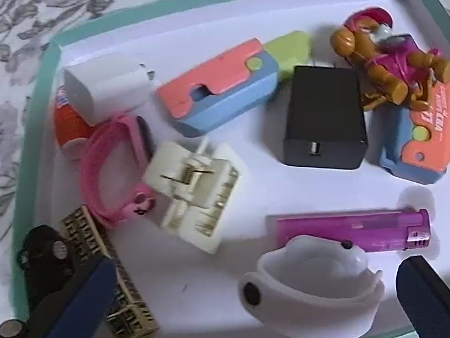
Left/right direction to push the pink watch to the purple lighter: right.
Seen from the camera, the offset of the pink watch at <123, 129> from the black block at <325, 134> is 113 mm left, 6 mm up and 35 mm forward.
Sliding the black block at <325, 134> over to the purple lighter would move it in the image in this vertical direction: down.
